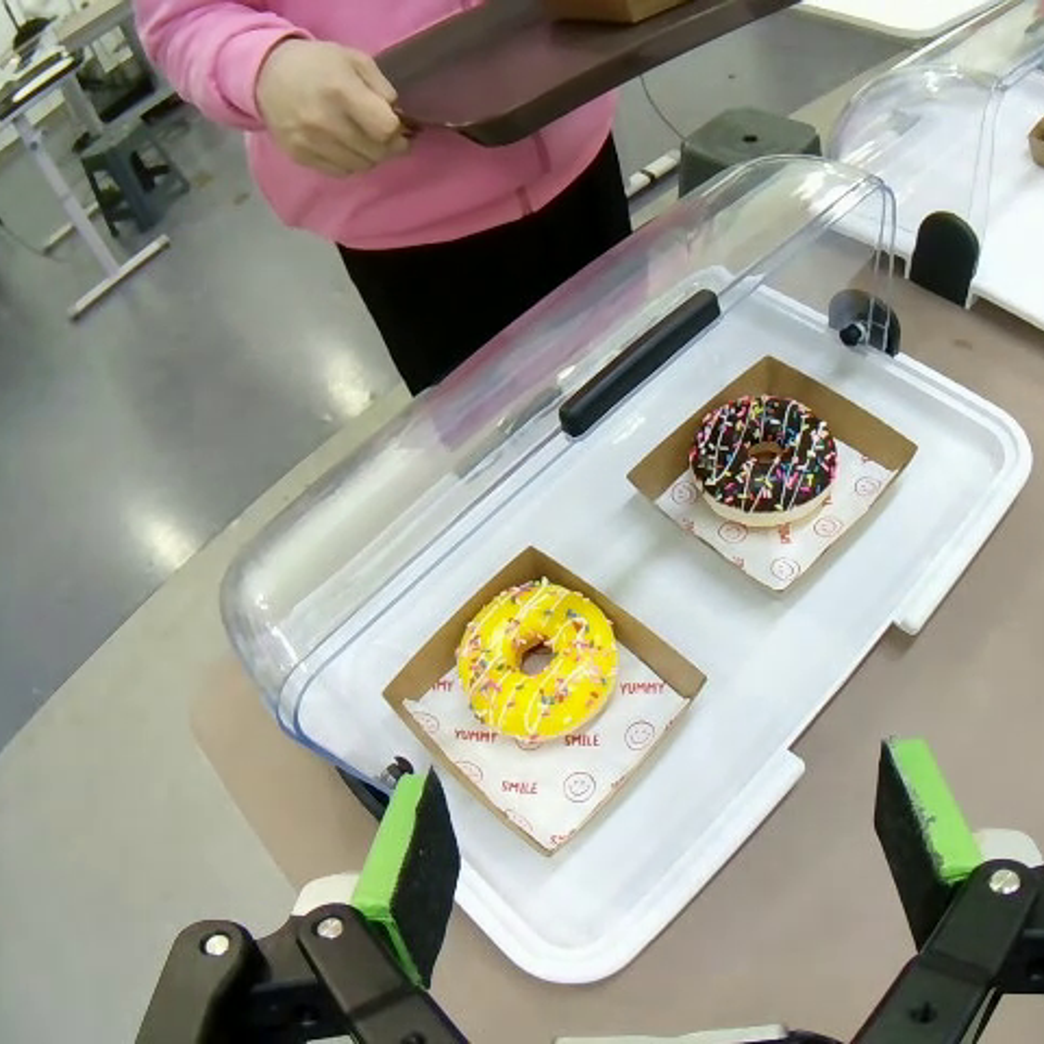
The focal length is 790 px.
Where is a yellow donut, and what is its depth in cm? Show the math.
Position in the image: (542, 614)
Edge pixels: (465, 686), (613, 636)
Apparent span = √((613 - 465)² + (686 - 636)²) = 156 px
Actual span ≈ 9.0 cm
Distance from the camera = focal length · actual span / apparent span = 790 · 9.0 / 156 = 45.6 cm
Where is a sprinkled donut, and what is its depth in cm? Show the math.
Position in the image: (760, 451)
Edge pixels: (690, 461), (836, 461)
Apparent span = 836 - 690 = 146 px
Actual span ≈ 9.2 cm
Distance from the camera = focal length · actual span / apparent span = 790 · 9.2 / 146 = 49.8 cm
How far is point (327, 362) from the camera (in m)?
1.978
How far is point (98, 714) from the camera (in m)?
1.447
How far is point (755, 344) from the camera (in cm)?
58.4
